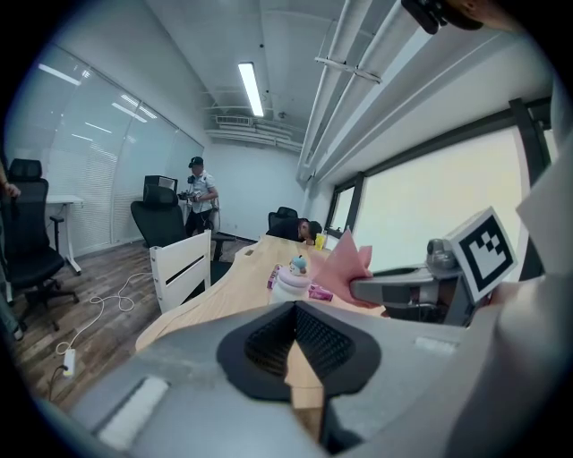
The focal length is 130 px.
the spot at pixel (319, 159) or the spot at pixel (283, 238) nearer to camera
spot at pixel (283, 238)
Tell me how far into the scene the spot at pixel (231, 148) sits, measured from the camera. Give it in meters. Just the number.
3.39
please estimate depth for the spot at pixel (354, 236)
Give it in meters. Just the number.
1.60
